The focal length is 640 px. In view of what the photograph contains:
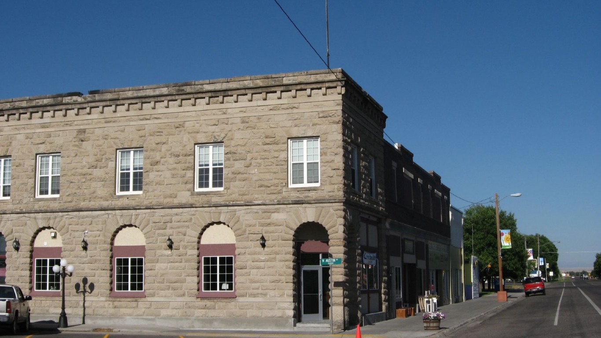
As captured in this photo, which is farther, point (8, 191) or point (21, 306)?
point (8, 191)

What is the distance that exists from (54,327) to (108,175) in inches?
252

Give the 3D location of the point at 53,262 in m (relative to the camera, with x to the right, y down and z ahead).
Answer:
(-10.56, 4.01, 27.47)

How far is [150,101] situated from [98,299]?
8.42 meters

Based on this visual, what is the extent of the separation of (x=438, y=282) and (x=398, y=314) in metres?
13.1

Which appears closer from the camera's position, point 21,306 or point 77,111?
point 21,306

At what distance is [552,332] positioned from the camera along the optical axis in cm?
2242

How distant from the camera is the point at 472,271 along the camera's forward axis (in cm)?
5834

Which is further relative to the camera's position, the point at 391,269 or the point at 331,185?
the point at 391,269

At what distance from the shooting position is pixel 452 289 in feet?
157

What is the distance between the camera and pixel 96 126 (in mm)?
27453

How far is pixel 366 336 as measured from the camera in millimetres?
22547

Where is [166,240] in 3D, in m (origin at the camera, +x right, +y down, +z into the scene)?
(-5.38, 2.87, 25.81)

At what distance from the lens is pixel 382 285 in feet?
95.7

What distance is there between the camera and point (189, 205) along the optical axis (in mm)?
25594

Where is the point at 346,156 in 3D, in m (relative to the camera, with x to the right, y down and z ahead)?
(1.81, -0.49, 25.08)

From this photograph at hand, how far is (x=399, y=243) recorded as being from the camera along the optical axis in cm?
3350

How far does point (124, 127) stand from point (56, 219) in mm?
4898

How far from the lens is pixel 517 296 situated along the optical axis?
6038 centimetres

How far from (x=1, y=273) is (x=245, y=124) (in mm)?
12830

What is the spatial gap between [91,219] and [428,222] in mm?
22631
